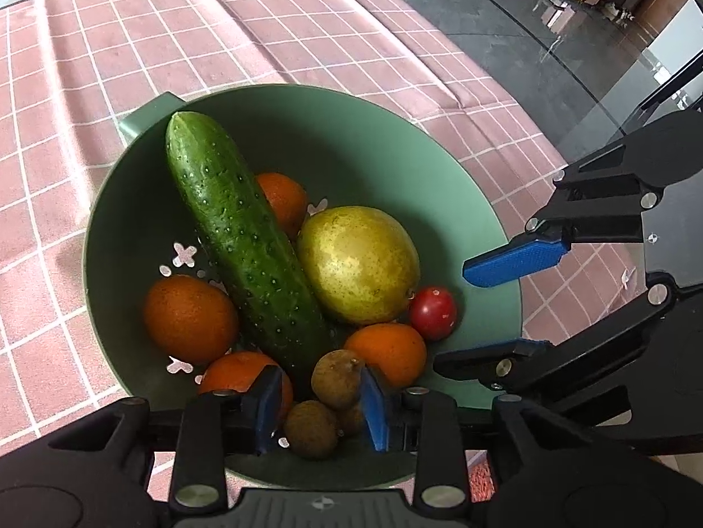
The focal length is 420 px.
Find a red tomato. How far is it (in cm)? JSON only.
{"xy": [433, 312], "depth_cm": 21.3}
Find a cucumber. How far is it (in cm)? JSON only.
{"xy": [246, 241], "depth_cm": 18.4}
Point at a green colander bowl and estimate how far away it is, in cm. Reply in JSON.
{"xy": [376, 124], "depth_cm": 22.7}
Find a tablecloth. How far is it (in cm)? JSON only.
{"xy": [12, 153], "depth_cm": 23.3}
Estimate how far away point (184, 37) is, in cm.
32.9
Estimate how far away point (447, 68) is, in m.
0.422
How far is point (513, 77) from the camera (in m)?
1.355
